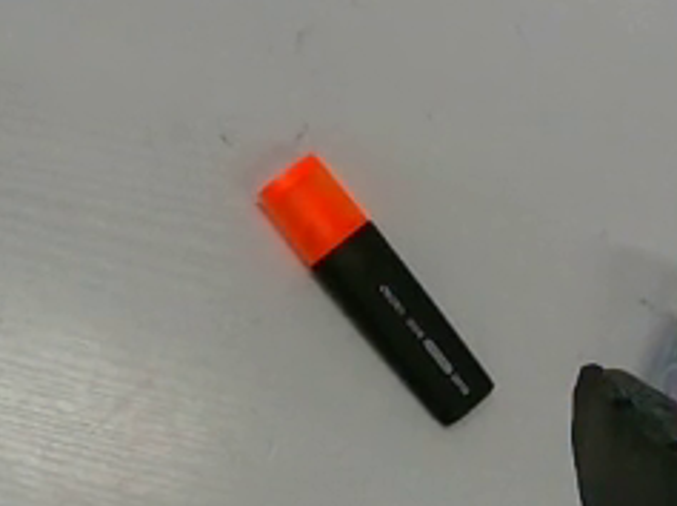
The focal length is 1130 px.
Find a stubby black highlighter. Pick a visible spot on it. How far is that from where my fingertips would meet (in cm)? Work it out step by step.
Where the fingertips would meet: pixel (262, 385), depth: about 14.9 cm
Stubby black highlighter: pixel (304, 204), depth: about 38.4 cm
Forward = object depth - fingertip depth = 38.4 - 14.9 = 23.5 cm
Right of the fingertips: about 0.5 cm
Down from the fingertips: about -3.5 cm
Distance = sqrt(forward^2 + right^2 + down^2) = sqrt(23.5^2 + 0.5^2 + (-3.5)^2) = 23.8 cm
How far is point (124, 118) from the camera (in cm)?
39.6
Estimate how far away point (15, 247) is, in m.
0.378
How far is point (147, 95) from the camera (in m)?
0.399
